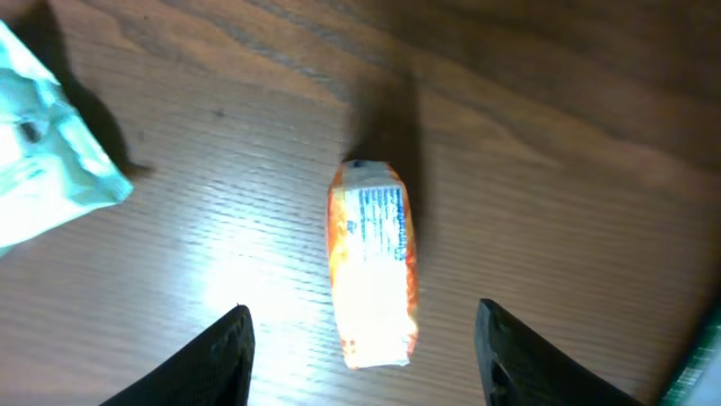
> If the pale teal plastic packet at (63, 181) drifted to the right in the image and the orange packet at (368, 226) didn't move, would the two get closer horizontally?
yes
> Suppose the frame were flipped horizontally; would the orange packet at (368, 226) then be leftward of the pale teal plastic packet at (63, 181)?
yes
